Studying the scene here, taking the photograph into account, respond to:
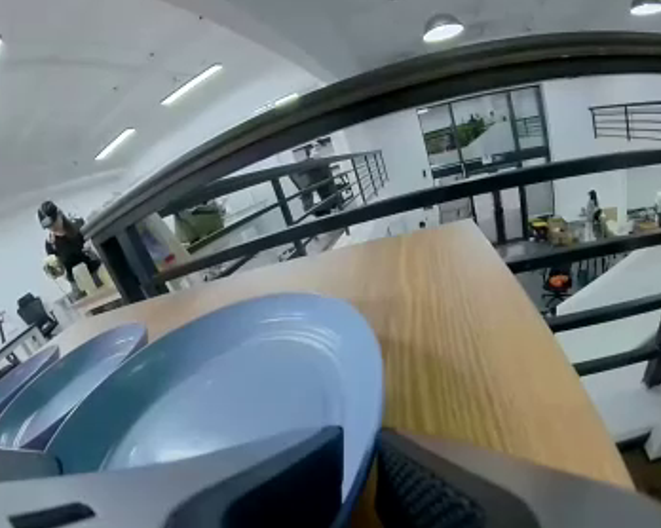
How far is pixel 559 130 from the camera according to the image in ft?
15.504

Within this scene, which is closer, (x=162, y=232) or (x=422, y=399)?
(x=422, y=399)

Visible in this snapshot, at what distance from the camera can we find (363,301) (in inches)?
10.32

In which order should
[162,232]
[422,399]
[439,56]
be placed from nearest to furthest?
[422,399]
[439,56]
[162,232]

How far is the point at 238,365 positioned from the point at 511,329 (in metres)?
0.191

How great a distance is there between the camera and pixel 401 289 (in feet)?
0.848

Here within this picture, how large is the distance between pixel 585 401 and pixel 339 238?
2.882m

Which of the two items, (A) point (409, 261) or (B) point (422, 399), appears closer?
(B) point (422, 399)

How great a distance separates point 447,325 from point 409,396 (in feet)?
0.217

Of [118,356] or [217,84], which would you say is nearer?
[118,356]

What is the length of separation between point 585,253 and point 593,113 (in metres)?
7.003

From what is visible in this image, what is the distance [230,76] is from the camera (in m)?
4.288

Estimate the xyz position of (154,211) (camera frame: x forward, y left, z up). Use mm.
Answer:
(671, 441, 136)

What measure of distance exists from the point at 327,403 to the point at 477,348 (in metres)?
0.095

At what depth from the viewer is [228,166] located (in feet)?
1.850

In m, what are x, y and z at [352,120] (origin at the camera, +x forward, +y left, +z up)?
(0.474, -0.034, 0.250)

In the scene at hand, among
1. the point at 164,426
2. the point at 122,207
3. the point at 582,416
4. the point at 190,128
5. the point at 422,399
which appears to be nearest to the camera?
the point at 582,416

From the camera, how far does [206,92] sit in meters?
4.479

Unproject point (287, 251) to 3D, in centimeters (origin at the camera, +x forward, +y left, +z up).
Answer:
(199.1, 29.7, 8.7)

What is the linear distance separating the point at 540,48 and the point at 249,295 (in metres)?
0.591

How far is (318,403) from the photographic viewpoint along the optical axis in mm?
147

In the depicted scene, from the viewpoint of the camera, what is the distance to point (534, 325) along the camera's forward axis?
5.94 inches

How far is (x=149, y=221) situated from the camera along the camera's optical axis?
811 millimetres
